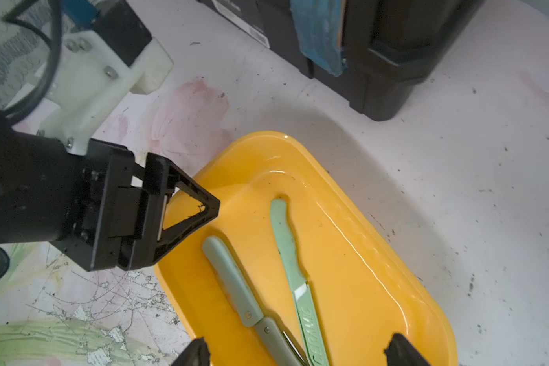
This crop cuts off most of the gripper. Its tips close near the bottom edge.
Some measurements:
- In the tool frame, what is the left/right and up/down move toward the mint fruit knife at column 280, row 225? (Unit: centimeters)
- Left: 1.6 centimetres and down: 5.3 centimetres.
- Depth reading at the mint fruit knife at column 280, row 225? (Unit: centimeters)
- ~27.1 centimetres.
